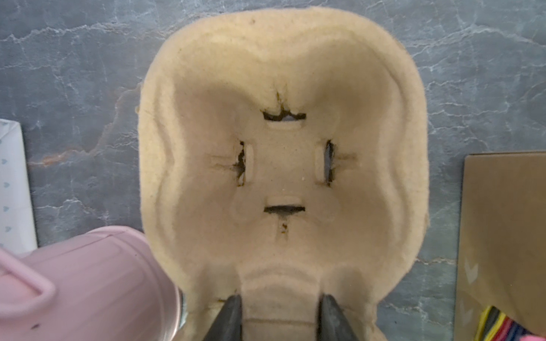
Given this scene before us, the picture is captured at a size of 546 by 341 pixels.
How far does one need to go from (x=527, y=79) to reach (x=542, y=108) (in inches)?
0.66

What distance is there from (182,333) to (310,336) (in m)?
0.04

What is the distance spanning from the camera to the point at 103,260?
0.13m

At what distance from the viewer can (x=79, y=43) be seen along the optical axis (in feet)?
0.57

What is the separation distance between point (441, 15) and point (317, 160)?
0.348ft

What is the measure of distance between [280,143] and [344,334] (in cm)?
8.5

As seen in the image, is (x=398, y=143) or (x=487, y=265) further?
(x=487, y=265)

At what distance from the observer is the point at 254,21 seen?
3.27 inches

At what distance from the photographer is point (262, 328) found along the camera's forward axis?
0.09 m

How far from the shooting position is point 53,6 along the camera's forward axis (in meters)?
0.18

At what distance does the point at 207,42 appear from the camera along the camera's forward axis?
85 millimetres

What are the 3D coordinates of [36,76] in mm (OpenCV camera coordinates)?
(-167, -62, 179)

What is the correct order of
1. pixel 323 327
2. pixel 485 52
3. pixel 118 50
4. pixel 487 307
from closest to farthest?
1. pixel 323 327
2. pixel 487 307
3. pixel 485 52
4. pixel 118 50

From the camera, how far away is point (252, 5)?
15.6cm

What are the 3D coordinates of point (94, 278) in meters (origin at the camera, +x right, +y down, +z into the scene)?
(-0.083, 0.047, 0.118)

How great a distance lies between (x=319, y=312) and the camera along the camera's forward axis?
0.09 meters

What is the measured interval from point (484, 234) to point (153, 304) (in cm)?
17.3

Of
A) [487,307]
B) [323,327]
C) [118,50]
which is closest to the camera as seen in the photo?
[323,327]

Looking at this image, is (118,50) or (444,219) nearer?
(444,219)

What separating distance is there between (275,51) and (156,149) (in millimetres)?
52

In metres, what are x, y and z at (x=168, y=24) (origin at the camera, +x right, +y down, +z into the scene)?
(-0.068, -0.089, 0.164)

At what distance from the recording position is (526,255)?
0.10 m

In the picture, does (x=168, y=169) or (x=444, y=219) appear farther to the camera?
(x=444, y=219)
